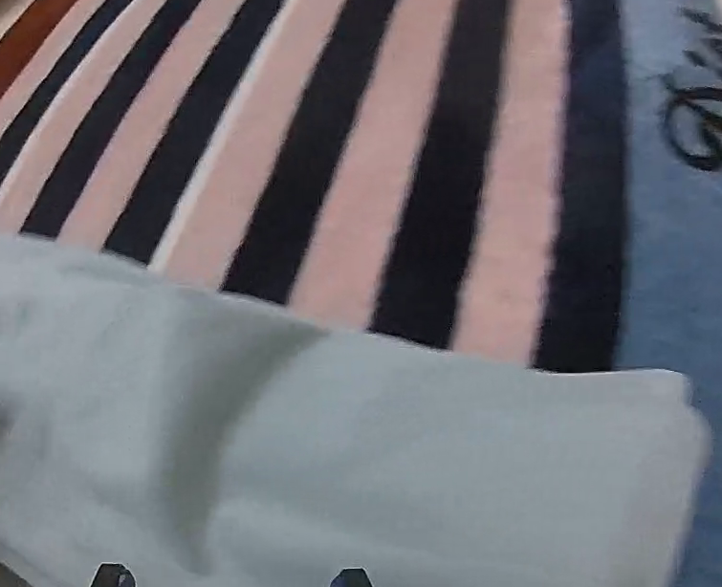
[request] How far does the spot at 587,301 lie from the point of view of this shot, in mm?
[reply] 215
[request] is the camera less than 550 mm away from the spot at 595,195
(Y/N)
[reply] Y.
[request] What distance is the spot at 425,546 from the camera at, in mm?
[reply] 157
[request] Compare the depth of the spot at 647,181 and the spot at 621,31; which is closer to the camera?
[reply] spot at 647,181
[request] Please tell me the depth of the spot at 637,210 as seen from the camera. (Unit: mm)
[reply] 231
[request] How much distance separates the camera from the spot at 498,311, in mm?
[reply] 220
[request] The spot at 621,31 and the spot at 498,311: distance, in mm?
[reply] 200
